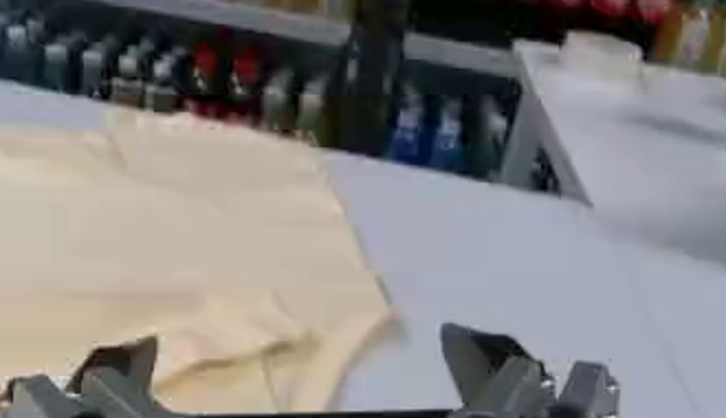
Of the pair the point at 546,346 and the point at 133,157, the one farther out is the point at 133,157.
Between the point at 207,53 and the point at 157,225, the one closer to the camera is the point at 157,225.
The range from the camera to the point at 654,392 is 39.6 centimetres.
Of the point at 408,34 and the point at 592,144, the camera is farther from the point at 408,34.
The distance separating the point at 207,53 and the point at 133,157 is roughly 89.9 centimetres.
